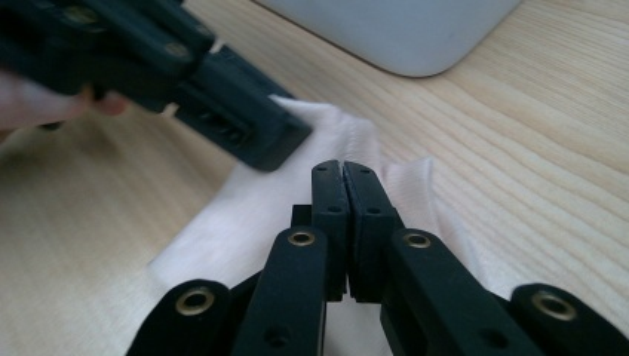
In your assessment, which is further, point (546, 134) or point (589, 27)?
point (589, 27)

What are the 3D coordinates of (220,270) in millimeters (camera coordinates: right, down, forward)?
(-29, 29, 100)

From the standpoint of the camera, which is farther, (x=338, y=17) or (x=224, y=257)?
(x=338, y=17)

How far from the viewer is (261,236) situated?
105mm

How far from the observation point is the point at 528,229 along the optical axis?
12.5 centimetres

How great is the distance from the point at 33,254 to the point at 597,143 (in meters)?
0.247

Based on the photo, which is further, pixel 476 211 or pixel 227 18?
pixel 227 18

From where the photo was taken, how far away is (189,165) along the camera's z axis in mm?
150

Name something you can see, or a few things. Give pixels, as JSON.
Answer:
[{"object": "cloth", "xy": [245, 223]}]

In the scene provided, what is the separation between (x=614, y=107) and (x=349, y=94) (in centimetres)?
12.6

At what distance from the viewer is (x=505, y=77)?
0.166 m

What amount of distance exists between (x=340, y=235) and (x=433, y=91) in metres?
0.121

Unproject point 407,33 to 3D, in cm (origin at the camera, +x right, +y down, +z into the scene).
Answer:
(4.2, -6.5, 14.4)

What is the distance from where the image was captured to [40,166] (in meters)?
0.155

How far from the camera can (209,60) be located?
0.092 metres

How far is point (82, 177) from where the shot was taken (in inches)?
5.92

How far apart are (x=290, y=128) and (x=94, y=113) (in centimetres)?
13.0

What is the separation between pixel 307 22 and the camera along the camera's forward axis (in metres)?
0.186
